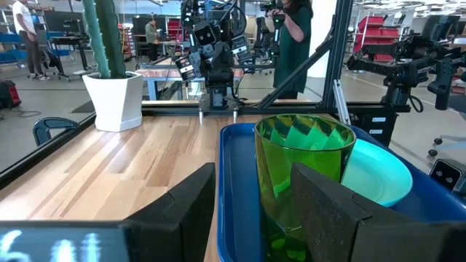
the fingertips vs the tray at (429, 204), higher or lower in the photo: higher
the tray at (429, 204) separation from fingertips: 39.1 centimeters
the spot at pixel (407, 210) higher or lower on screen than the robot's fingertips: lower
